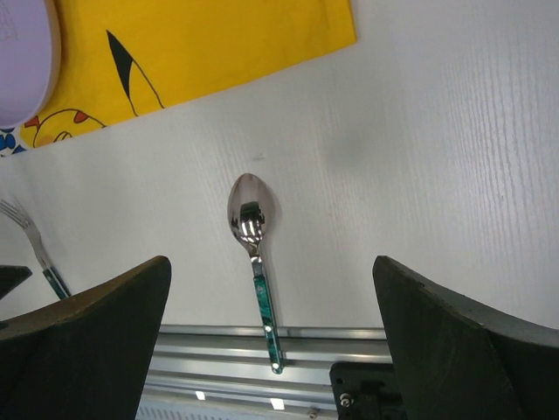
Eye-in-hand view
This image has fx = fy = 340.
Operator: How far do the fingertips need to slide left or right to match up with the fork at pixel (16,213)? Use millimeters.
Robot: Left 338 millimeters.
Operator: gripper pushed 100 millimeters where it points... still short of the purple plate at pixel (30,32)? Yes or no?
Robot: Yes.
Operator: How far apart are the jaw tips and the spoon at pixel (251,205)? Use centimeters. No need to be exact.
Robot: 16 centimeters.
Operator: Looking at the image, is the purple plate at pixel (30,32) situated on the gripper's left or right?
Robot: Left.
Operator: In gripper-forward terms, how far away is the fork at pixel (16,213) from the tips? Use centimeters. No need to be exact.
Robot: 20 centimeters.
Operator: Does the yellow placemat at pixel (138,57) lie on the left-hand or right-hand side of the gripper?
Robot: Left.
